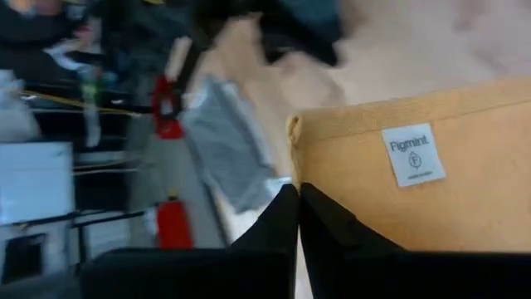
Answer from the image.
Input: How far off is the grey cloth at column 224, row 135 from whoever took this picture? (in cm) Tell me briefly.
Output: The z-distance from the camera to the grey cloth at column 224, row 135 is 55.5 centimeters.
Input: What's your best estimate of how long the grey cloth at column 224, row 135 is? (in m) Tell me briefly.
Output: Measured along its longest side, the grey cloth at column 224, row 135 is about 0.283 meters.
